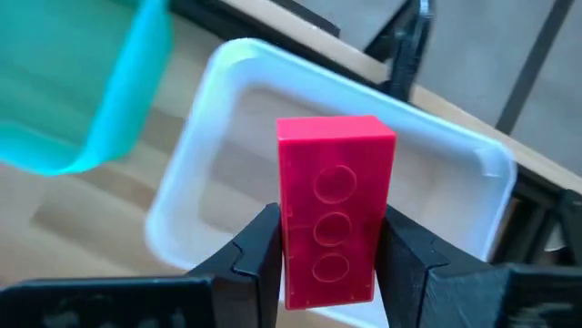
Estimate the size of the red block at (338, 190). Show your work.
Actual span ≈ 6.0 cm
Endpoints: (335, 117), (344, 303)
Apparent span = √((344 - 335)² + (303 - 117)²) = 186 px
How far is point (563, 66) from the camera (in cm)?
82.0
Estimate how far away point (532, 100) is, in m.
0.802
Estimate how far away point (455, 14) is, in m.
0.780
